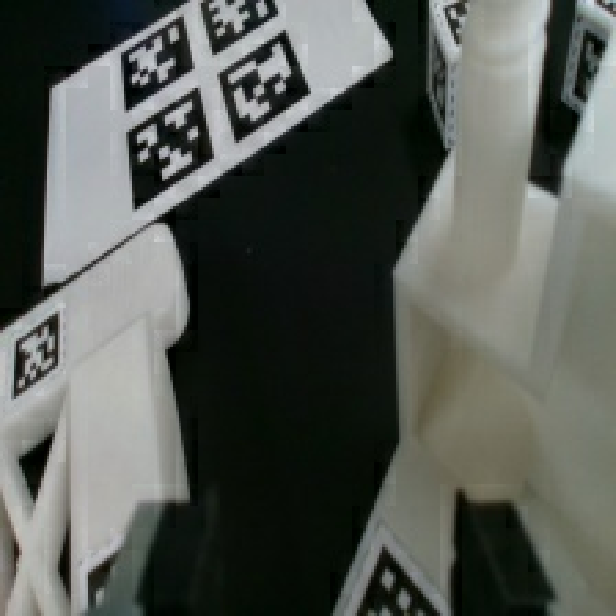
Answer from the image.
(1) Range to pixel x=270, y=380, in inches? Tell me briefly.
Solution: Pixel x=270, y=380 is at a depth of 7.2 inches.
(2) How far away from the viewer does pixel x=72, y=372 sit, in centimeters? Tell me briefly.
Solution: The distance between the lens and pixel x=72, y=372 is 16.5 centimeters.
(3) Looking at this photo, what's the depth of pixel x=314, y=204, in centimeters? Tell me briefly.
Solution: From the viewpoint of this photo, pixel x=314, y=204 is 21.8 centimeters away.
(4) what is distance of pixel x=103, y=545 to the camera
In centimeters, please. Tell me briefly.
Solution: Pixel x=103, y=545 appears at a camera distance of 13.5 centimeters.
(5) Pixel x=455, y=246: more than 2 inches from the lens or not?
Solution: yes
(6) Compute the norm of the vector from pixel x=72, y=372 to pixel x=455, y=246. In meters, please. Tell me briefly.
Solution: The real-world distance between pixel x=72, y=372 and pixel x=455, y=246 is approximately 0.141 meters.
